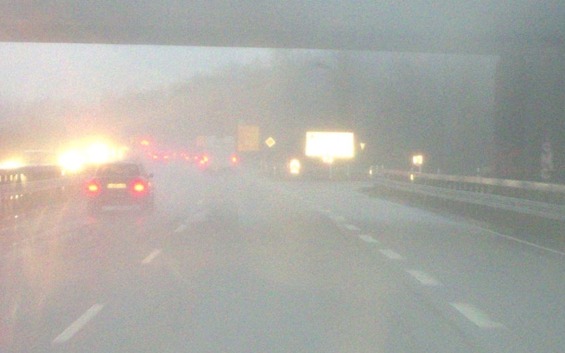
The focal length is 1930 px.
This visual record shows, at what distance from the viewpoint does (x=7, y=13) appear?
48.7 meters

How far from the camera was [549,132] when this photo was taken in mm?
50936

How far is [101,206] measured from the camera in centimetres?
5067

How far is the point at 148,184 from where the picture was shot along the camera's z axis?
166ft

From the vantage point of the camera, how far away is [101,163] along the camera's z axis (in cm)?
5061

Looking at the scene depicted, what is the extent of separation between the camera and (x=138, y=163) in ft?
166

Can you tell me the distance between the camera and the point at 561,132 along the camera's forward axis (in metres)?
50.8
